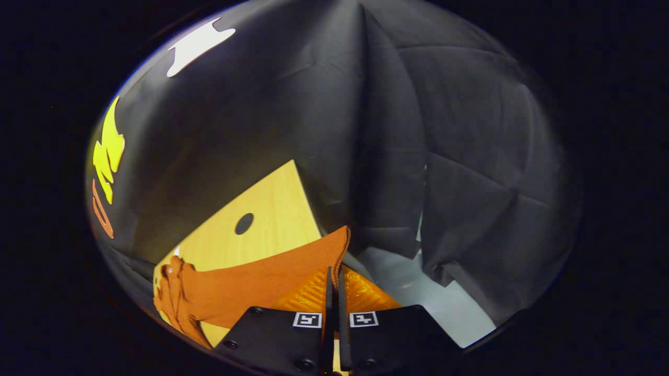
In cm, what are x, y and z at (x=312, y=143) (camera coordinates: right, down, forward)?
(-5.3, -13.0, 38.1)

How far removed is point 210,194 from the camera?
1.157 feet

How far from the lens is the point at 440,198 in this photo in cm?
42.1

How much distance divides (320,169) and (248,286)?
0.341 m

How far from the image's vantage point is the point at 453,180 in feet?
1.168

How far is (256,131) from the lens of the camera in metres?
0.314

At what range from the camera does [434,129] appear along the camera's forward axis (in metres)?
0.330

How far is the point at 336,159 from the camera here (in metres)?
0.421

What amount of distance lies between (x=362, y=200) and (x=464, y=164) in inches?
13.48

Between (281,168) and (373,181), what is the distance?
27.1cm

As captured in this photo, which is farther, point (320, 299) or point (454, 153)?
point (454, 153)

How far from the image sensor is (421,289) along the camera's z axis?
0.592 m

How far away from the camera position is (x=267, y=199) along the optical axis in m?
0.309

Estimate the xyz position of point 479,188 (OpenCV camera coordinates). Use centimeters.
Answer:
(34.2, -1.0, 28.9)

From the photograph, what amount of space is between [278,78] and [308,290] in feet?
1.273

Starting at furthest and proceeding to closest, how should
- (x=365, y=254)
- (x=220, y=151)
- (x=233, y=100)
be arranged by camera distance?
(x=365, y=254) > (x=220, y=151) > (x=233, y=100)

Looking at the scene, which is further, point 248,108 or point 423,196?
point 423,196

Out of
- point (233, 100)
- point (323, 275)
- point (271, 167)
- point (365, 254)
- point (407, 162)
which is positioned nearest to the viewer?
point (323, 275)

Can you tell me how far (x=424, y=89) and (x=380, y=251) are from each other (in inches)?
32.95

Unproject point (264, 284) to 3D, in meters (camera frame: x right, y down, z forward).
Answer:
(-0.077, 0.115, 0.147)

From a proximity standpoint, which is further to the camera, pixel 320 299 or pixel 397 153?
pixel 397 153

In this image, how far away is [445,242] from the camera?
0.469m

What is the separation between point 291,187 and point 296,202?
2.13 inches
